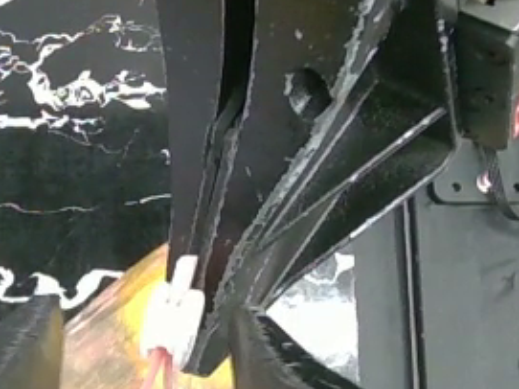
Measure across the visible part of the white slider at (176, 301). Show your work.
Physical size ≈ 2.1 cm
Opposite edges: (164, 347), (190, 255)
Size in pixels = √((190 − 164)² + (347 − 255)²) = 96 px
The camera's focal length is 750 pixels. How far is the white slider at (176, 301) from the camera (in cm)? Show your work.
Depth = focal length × physical size ÷ size in pixels = 750 × 2.1 ÷ 96 = 16.4 cm
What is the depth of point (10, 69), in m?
0.521
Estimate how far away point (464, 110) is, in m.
0.155
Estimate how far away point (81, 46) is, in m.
0.522
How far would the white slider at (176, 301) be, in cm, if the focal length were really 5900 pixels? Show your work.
Depth = focal length × physical size ÷ size in pixels = 5900 × 2.1 ÷ 96 = 129.1 cm
